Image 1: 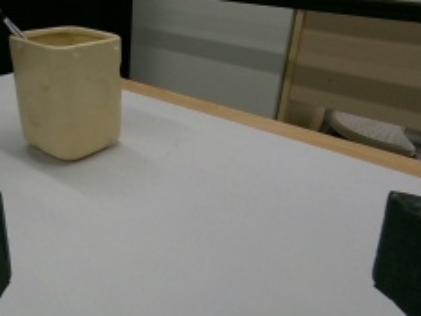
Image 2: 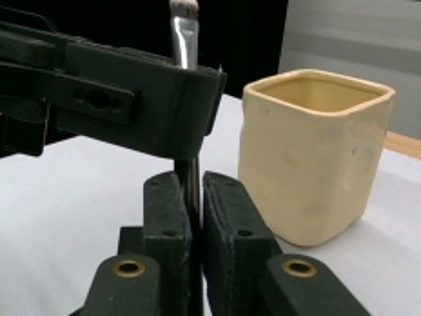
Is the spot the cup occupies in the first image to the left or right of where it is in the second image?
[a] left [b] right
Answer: [a] left
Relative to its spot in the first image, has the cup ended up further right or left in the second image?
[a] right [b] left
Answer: [a] right
